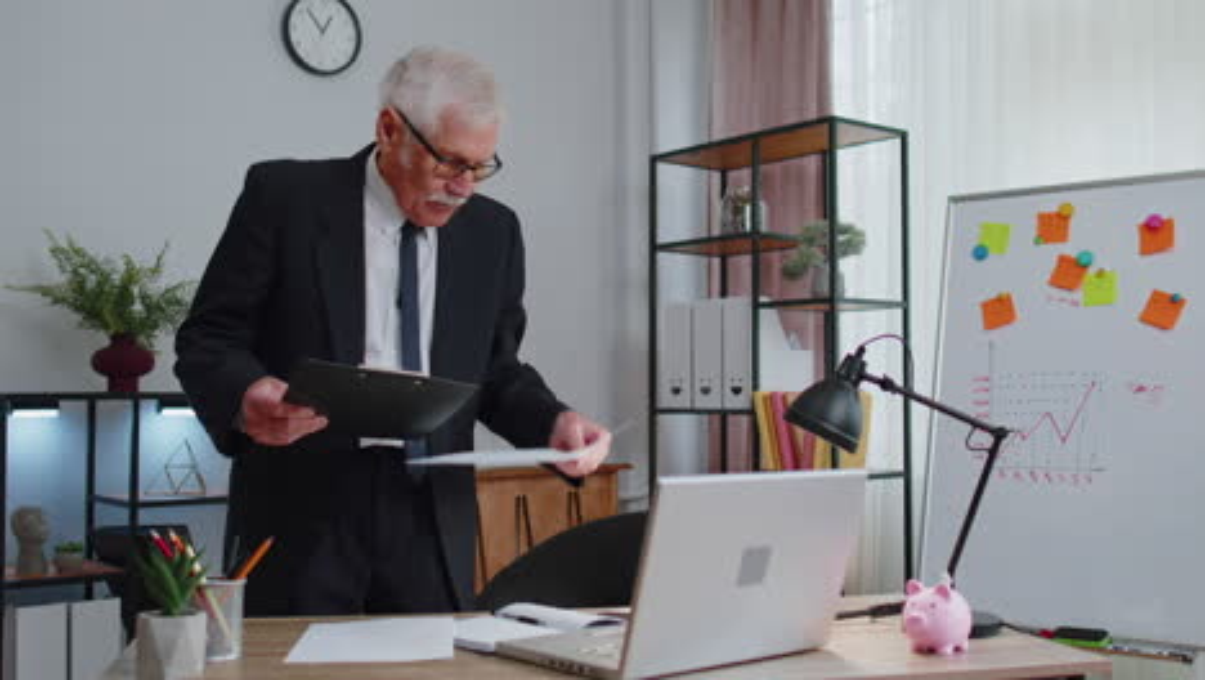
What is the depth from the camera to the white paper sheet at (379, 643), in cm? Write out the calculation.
Edge pixels: (290, 648), (455, 646)
True span parallel to the image plane ≈ 20.5 cm
Span in the image = √((455 − 290)² + (648 − 646)²) = 165 px
Focal length ≈ 1250 px
Depth = focal length × true span ÷ span in the image = 1250 × 20.5 ÷ 165 = 155.3 cm
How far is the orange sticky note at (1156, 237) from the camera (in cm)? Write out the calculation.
Edge pixels: (1155, 214), (1155, 254)
True span parallel to the image plane ≈ 9.3 cm
Span in the image = 254 − 214 = 40 px
Depth = focal length × true span ÷ span in the image = 1250 × 9.3 ÷ 40 = 290.6 cm
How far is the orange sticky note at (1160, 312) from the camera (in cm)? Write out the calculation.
Edge pixels: (1172, 292), (1155, 329)
True span parallel to the image plane ≈ 9.1 cm
Span in the image = √((1172 − 1155)² + (329 − 292)²) = 41 px
Depth = focal length × true span ÷ span in the image = 1250 × 9.1 ÷ 41 = 277.4 cm
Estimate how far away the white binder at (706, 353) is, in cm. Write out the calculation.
Edge pixels: (707, 299), (706, 408)
True span parallel to the image plane ≈ 36.1 cm
Span in the image = √((707 − 706)² + (408 − 299)²) = 109 px
Depth = focal length × true span ÷ span in the image = 1250 × 36.1 ÷ 109 = 414.0 cm
